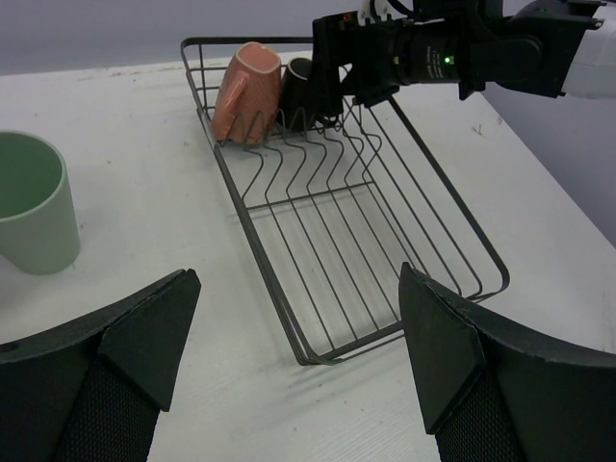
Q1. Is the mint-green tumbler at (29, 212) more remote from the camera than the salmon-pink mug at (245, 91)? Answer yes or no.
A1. No

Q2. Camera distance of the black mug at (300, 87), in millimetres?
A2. 457 millimetres

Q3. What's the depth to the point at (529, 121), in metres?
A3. 0.784 metres

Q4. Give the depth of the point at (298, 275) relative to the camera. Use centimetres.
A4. 45.5 centimetres

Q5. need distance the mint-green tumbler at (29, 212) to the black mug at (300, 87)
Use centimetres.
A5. 31.3 centimetres

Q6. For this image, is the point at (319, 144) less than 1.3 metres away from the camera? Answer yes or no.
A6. Yes

